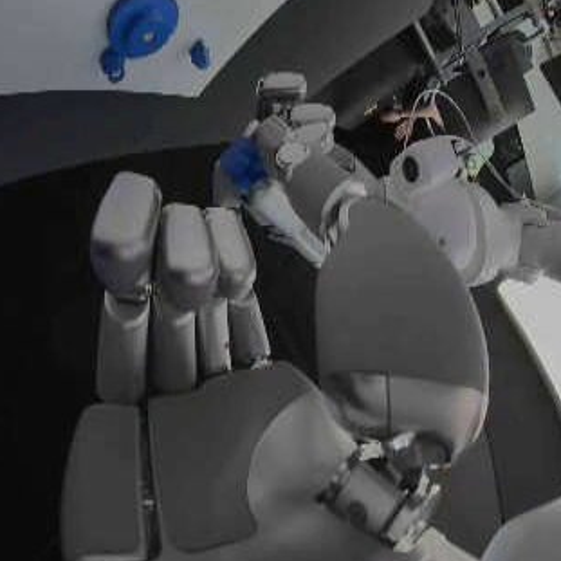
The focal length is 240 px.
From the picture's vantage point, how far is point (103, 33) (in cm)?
11.5

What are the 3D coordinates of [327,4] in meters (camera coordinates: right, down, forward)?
(0.073, -0.312, 0.251)

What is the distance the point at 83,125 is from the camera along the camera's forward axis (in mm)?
199

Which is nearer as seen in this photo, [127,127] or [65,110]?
[65,110]

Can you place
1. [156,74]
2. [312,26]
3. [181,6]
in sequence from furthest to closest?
[312,26] > [156,74] > [181,6]

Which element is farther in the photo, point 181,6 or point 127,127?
point 127,127

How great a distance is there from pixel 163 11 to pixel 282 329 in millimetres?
1185

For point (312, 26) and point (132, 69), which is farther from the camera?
point (312, 26)

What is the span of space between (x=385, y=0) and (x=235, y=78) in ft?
1.003

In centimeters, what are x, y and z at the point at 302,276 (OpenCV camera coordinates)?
(13.9, -1.8, 157.3)

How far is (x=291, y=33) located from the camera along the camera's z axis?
286 millimetres

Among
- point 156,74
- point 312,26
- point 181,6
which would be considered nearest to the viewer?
point 181,6

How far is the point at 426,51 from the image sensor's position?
0.835m

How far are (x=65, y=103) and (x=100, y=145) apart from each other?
0.374ft

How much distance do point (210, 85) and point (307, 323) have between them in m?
1.292

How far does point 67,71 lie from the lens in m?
0.120

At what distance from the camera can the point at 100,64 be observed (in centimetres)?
13.6

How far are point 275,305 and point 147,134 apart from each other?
0.993 m

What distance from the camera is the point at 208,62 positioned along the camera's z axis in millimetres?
205

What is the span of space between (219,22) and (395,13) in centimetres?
43.6

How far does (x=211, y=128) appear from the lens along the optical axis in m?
0.469

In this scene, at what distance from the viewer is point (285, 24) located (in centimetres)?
25.8

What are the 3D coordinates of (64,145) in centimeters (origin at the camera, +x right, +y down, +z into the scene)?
(-25.9, -11.7, 19.9)
